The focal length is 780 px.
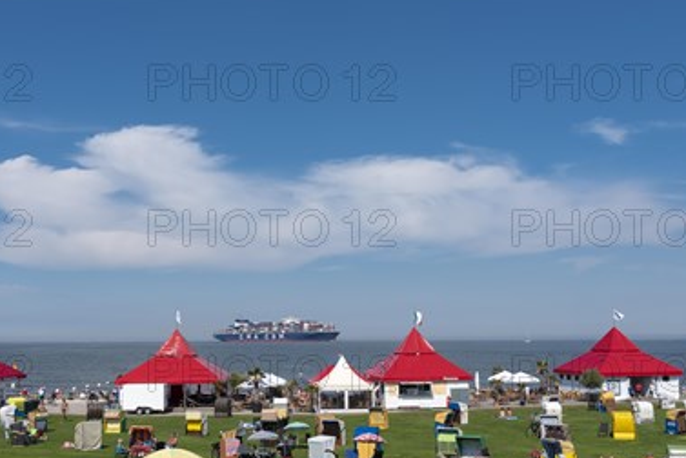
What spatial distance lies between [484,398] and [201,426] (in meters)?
25.6

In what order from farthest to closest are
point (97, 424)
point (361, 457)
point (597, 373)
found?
point (597, 373) → point (97, 424) → point (361, 457)

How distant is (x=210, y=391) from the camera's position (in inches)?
2017

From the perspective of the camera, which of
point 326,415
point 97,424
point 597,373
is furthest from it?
point 597,373

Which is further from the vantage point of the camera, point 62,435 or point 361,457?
point 62,435

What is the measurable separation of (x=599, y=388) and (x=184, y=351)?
92.9ft

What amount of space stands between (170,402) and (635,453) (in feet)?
100

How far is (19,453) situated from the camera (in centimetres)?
2683

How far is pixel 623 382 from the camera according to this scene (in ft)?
180

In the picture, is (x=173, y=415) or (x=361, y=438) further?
(x=173, y=415)

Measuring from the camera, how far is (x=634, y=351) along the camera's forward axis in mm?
56808

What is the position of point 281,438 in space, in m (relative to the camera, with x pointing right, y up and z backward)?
(-2.14, -7.28, -26.61)

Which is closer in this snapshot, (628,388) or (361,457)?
(361,457)

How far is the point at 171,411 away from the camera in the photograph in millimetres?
47864

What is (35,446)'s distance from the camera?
29.6 meters

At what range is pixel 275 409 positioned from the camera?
41.2 meters

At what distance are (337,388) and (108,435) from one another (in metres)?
17.6

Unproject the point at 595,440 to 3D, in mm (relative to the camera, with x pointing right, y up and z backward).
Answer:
(9915, -8343, -30492)

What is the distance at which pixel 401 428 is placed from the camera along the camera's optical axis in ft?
120

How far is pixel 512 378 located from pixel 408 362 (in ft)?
37.6

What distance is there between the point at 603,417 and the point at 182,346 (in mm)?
26833

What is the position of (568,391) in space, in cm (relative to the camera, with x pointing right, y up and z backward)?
(1610, -1168, -5568)

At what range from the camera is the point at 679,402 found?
43.0 metres
